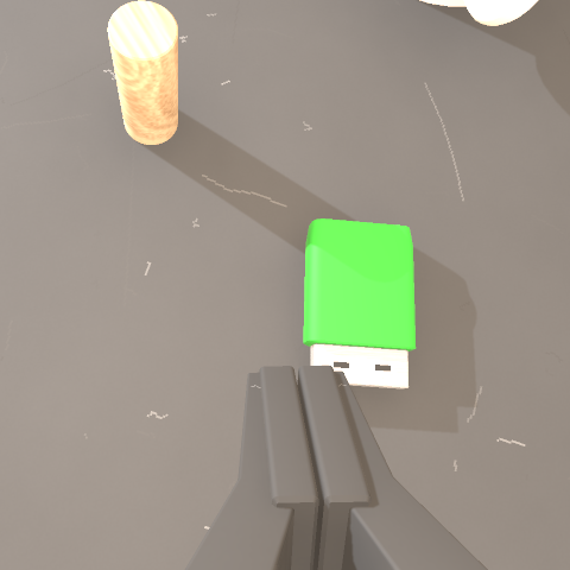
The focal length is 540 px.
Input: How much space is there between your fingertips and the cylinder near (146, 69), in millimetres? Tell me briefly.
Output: About 104 mm from the cylinder near (146, 69).
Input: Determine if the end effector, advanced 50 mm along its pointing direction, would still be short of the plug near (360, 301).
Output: Yes
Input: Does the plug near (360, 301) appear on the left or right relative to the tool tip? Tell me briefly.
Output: Right!
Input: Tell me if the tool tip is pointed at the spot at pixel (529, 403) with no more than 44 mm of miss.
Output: No
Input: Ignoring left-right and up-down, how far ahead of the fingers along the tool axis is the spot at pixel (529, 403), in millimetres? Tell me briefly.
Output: Something like 70 mm.
